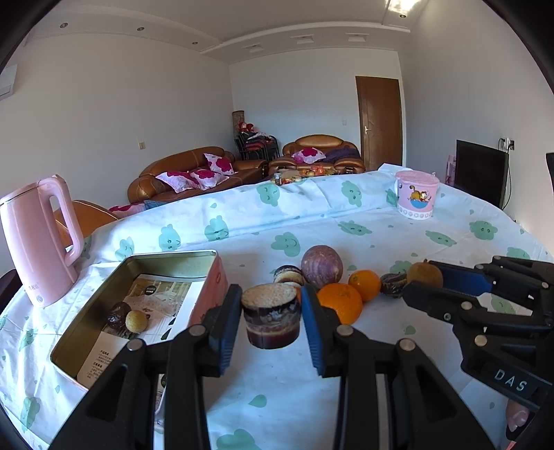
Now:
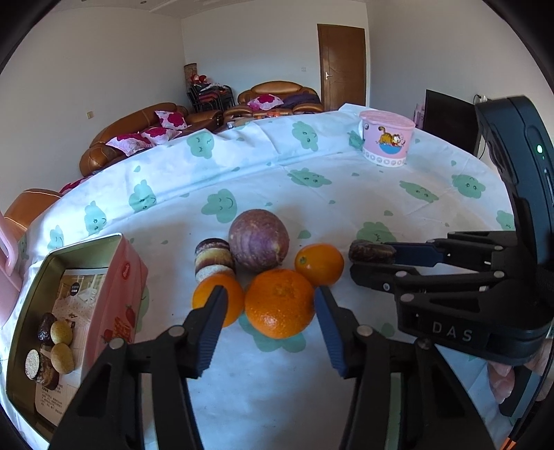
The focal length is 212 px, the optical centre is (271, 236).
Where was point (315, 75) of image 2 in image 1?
[355, 129]
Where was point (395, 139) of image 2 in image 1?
[422, 196]
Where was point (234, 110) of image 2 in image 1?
[279, 161]
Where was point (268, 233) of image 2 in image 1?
[331, 260]
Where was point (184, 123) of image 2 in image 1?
[231, 169]
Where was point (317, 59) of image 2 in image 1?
[356, 112]
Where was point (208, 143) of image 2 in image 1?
[275, 193]
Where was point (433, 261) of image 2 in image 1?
moved
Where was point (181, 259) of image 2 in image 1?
[258, 278]
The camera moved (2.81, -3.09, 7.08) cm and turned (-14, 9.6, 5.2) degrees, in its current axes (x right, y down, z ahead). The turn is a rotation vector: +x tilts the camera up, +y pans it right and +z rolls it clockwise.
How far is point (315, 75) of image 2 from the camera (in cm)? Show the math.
In image 1: (355, 129)
Lens distortion: too large to triangulate
Depth ≈ 300.9 cm
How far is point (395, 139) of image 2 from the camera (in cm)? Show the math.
In image 1: (422, 196)
Lens distortion: too large to triangulate
Depth ≈ 27.1 cm
